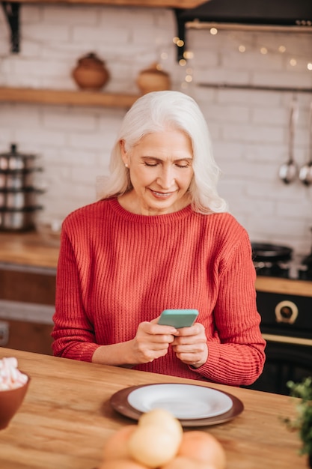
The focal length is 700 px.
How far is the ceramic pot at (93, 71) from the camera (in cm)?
351.2
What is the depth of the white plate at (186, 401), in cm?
139.8
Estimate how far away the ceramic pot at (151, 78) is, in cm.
338.5
